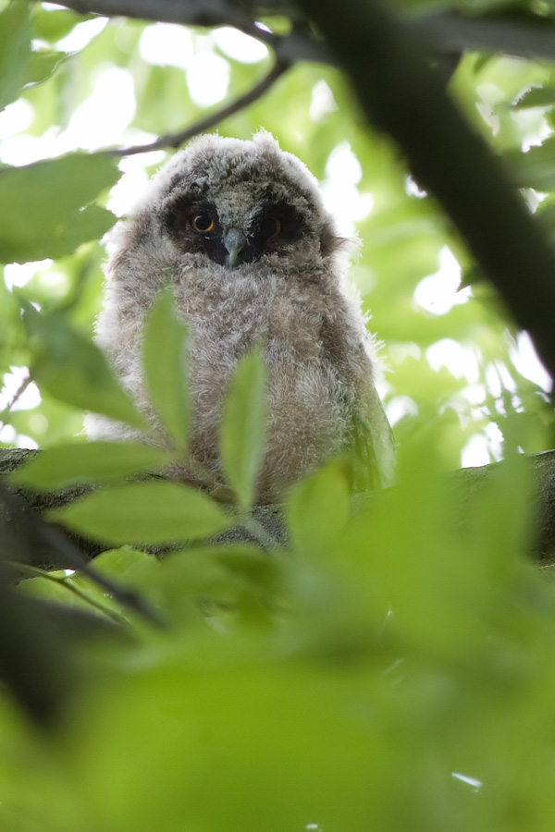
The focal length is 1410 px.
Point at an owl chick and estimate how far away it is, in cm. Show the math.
Pixel: (248, 301)
Endpoints: (176, 154), (373, 484)
Size in the image = sqrt((373 - 176)^2 + (484 - 154)^2) = 384 px
Physical size ≈ 20.0 cm
Distance = focal length * physical size / size in the image = 1410 * 20.0 / 384 = 73.4 cm
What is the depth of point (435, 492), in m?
0.331
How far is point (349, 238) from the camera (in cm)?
81.5
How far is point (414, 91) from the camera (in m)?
0.338
